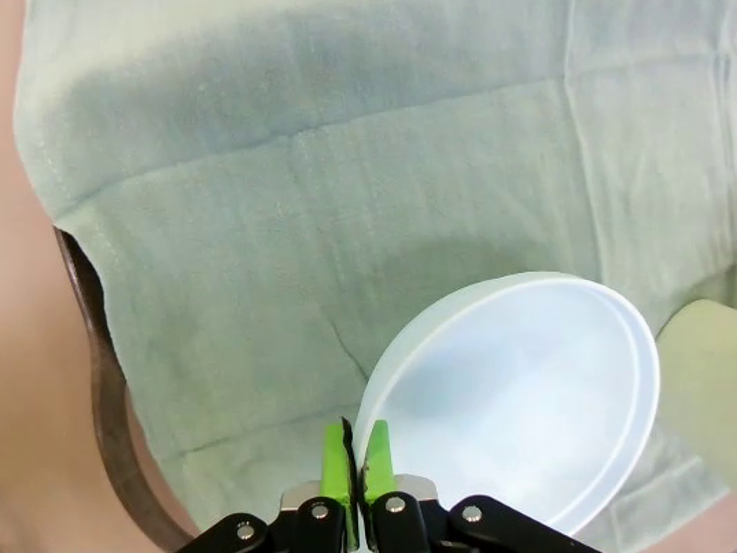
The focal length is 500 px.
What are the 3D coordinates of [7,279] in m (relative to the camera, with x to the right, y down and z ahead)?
(-0.145, 0.002, 0.163)

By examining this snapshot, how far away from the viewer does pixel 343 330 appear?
185 mm

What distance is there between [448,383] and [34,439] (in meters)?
0.183

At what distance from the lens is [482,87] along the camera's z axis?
0.560 feet

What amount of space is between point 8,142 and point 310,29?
12.4 cm

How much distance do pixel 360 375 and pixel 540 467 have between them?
8.4 cm

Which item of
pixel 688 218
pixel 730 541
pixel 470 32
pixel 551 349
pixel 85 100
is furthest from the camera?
pixel 730 541

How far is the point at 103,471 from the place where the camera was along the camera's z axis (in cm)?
19.0

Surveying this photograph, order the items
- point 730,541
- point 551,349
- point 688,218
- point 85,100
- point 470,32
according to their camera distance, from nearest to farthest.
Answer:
point 85,100
point 470,32
point 551,349
point 688,218
point 730,541

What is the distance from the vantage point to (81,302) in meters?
0.146

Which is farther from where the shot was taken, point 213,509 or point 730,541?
point 730,541

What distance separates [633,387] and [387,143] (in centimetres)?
13.0

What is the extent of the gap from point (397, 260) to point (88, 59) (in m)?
0.128

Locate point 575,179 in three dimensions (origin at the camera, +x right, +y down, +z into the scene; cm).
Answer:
(8.5, -3.9, 18.9)

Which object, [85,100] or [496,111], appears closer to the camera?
[85,100]

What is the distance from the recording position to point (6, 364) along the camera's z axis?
171mm

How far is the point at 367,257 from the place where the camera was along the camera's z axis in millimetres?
181

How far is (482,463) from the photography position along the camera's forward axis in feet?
0.619

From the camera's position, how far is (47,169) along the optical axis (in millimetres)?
132

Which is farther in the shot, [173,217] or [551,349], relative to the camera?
[551,349]

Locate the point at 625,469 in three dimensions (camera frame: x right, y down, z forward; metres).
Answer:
(0.104, 0.078, 0.172)

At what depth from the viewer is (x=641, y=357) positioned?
0.537ft

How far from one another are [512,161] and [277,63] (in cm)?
9.4
